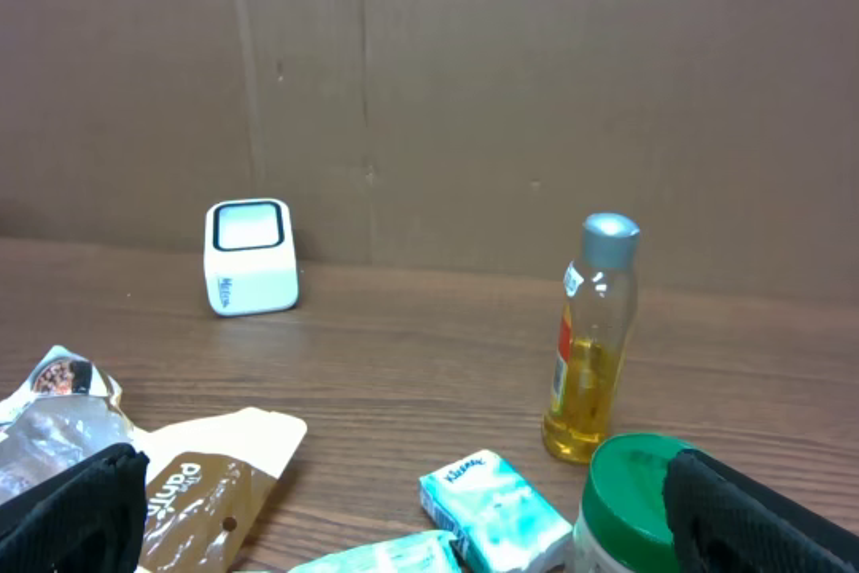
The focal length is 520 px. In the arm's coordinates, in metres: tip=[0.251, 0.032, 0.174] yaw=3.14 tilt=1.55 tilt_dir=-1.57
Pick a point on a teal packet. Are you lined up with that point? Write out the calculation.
Teal packet: at (481, 502)
Spot straight below the gripper: below the picture
Gap right in the picture ≈ 0.036 m
Gap up in the picture ≈ 0.132 m
Picture right, in the arm's axes = (cos(yaw), sin(yaw)) = (cos(3.14), sin(3.14)) = (-1.000, 0.002)
Picture up, in the arm's axes = (-sin(yaw), cos(yaw)) = (-0.002, -1.000)
Move = gap right · picture right + gap up · picture up = 0.036 · (-1.000, 0.002) + 0.132 · (-0.002, -1.000) = (-0.036, -0.132) m
Goal = tip + move = (0.251, 0.032) + (-0.036, -0.132) = (0.215, -0.100) m
Length of the move = √((-0.036)² + (-0.132)²) = 0.137 m
Lined up (within 0.02 m)? 0.137 ≥ 0.02, so no
